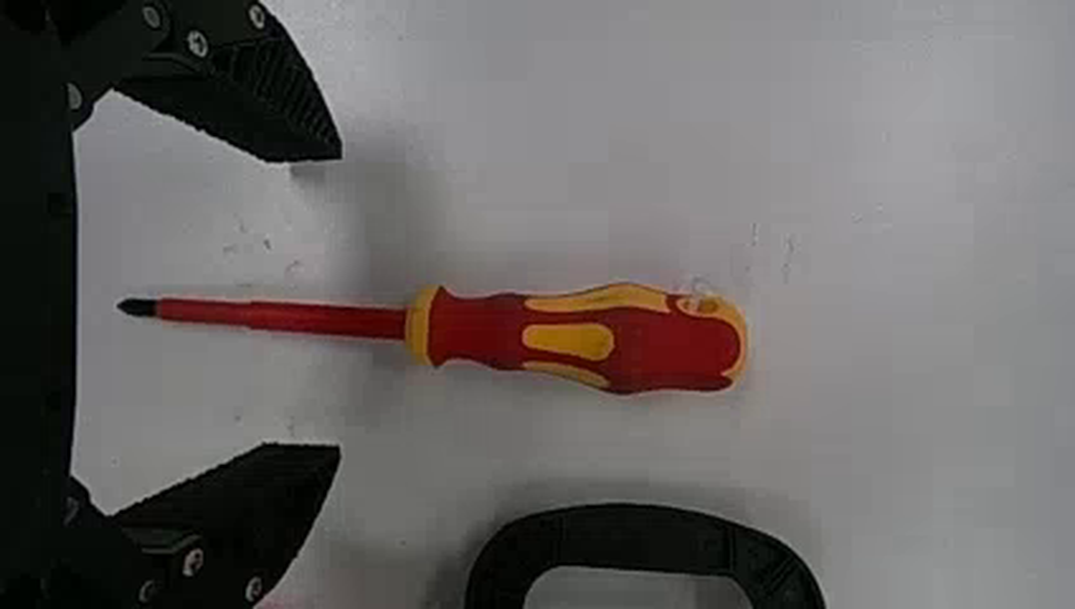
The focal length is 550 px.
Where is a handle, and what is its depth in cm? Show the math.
Pixel: (624, 539)
Edge pixels: (480, 556), (797, 556)
Size in pixels = 797 - 480 = 317 px
Real size ≈ 9.9 cm
Distance from the camera = focal length * real size / size in pixels = 550 * 9.9 / 317 = 17.2 cm
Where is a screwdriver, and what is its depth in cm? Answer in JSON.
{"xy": [632, 338], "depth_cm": 15.4}
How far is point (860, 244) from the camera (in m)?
0.186
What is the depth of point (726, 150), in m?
0.186
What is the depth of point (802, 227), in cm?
18.6
